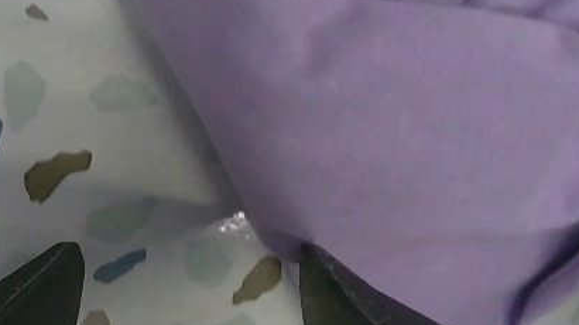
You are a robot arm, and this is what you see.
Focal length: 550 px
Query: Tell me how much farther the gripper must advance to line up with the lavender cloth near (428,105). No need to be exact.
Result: 1 inch
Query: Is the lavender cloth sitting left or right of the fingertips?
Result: right
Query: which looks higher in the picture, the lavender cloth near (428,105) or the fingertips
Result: the lavender cloth near (428,105)
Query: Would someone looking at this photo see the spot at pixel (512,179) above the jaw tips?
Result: yes
